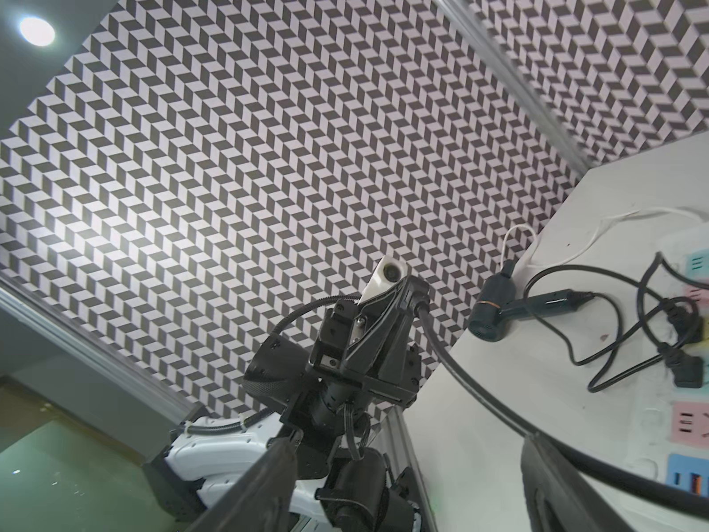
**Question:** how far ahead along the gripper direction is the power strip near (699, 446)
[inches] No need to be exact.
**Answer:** ~3 inches

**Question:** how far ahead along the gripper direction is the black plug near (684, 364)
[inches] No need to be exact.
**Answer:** ~5 inches

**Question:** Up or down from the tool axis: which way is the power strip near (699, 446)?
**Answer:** Down

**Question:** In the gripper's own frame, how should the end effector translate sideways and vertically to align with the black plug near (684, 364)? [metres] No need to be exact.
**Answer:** Right: 0.24 metres, down: 0.09 metres

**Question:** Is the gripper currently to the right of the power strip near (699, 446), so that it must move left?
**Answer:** No

